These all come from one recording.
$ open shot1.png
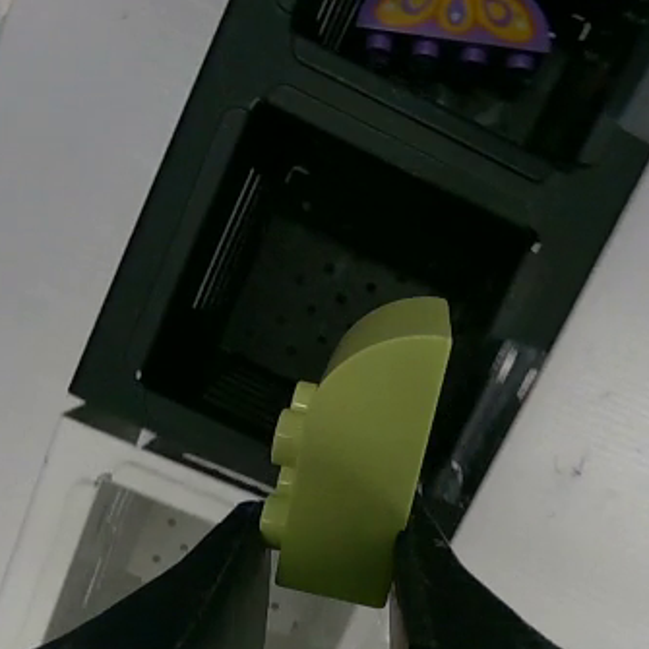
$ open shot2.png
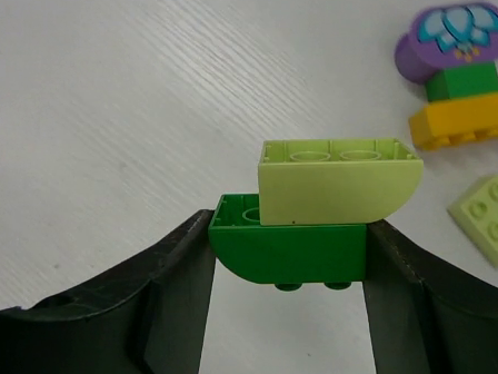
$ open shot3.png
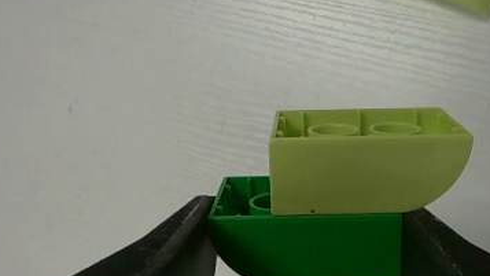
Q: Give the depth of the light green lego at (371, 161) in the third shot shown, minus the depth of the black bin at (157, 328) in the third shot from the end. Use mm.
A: -63 mm
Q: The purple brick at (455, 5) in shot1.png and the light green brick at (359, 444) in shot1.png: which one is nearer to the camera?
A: The light green brick
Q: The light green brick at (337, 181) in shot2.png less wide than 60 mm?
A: Yes
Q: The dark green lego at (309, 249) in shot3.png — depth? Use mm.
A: Approx. 132 mm
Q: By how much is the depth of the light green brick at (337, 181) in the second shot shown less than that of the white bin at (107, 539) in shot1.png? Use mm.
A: 80 mm
